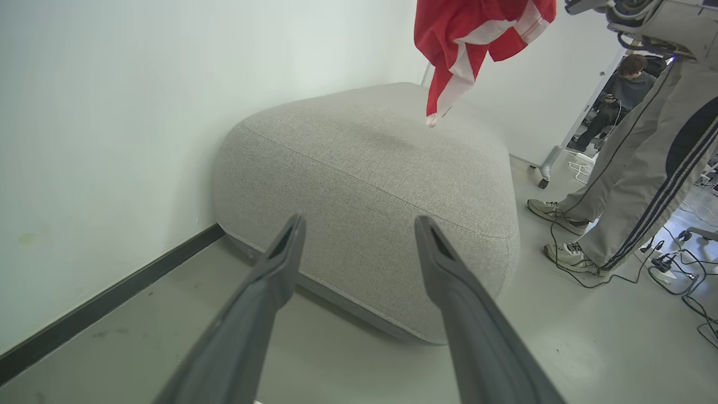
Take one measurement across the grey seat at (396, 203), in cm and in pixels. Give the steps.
Actual span ≈ 52.0 cm
Edges: (244, 119), (515, 268)
Apparent span = √((515 - 244)² + (268 - 119)²) = 309 px
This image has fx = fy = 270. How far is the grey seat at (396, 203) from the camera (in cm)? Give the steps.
Depth = focal length × actual span / apparent span = 270 × 52.0 / 309 = 45.4 cm
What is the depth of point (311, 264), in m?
0.494
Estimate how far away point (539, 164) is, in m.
1.881
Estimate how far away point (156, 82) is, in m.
0.376
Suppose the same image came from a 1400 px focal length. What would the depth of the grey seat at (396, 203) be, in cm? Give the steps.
Depth = focal length × actual span / apparent span = 1400 × 52.0 / 309 = 235.6 cm
